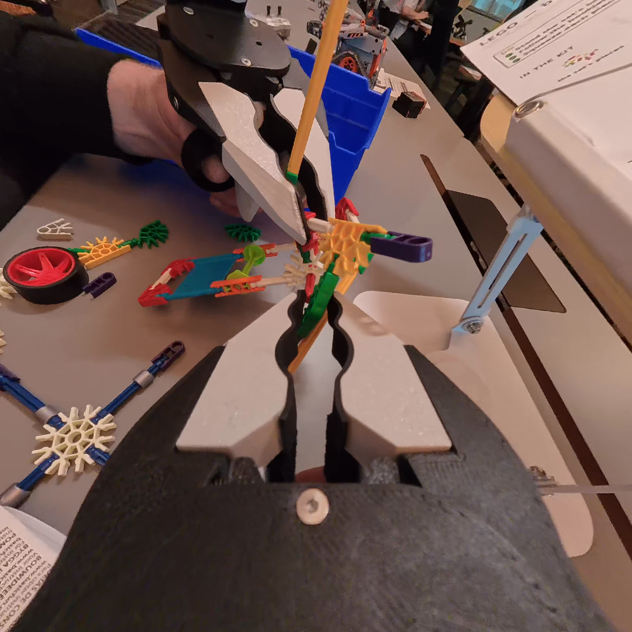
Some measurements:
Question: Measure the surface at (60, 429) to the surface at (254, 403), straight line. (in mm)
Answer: 164

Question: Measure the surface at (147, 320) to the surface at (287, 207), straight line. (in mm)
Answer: 151

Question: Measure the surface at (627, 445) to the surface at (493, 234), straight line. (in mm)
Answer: 304

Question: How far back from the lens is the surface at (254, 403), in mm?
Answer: 73

